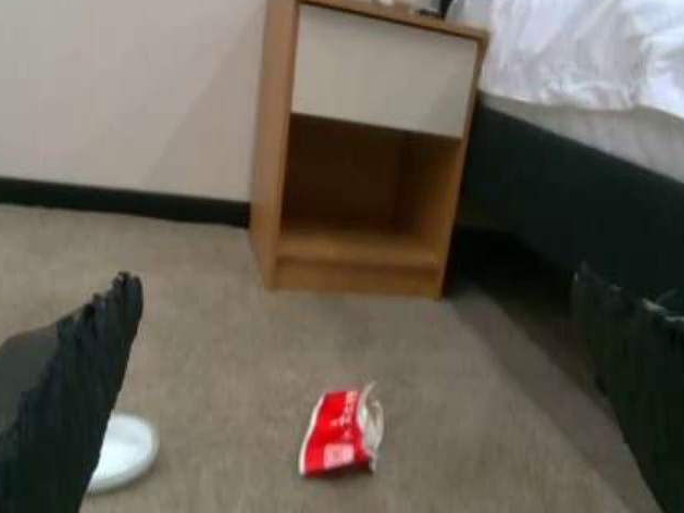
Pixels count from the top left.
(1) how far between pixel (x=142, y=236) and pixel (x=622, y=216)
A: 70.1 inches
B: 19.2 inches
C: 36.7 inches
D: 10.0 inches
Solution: C
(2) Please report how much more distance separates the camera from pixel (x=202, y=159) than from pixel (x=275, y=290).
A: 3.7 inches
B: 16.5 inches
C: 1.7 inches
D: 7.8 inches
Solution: D
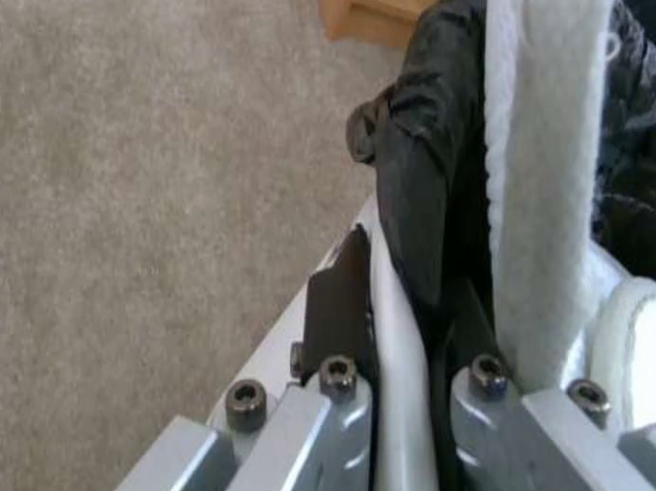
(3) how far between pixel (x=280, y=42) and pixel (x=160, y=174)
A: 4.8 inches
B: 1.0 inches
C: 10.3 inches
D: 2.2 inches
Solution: C
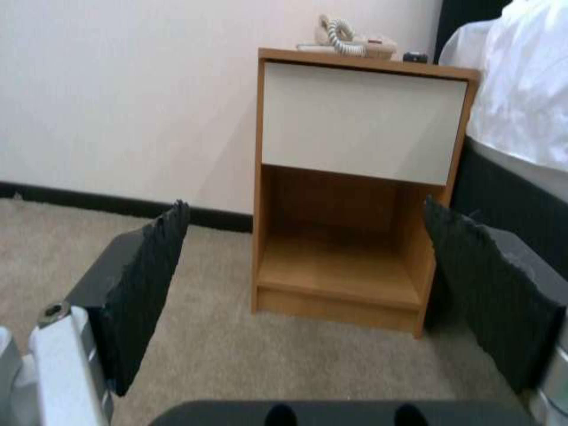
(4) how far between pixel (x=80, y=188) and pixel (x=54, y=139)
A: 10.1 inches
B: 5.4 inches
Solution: B
